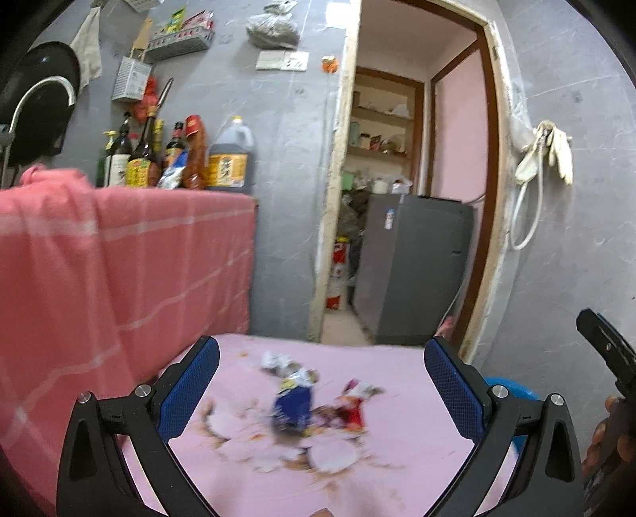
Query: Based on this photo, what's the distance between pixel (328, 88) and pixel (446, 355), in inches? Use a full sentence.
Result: A straight line from pixel (328, 88) to pixel (446, 355) would be 32.8 in long.
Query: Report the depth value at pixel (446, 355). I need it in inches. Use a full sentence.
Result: The z-distance from the camera to pixel (446, 355) is 3.3 in.
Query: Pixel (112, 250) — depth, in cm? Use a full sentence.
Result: The z-distance from the camera to pixel (112, 250) is 14.5 cm.
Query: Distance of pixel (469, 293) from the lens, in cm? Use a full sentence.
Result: The camera sees pixel (469, 293) at a depth of 96.5 cm.
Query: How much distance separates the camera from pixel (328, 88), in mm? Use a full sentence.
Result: The camera is separated from pixel (328, 88) by 638 mm.
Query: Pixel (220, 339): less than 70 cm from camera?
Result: yes
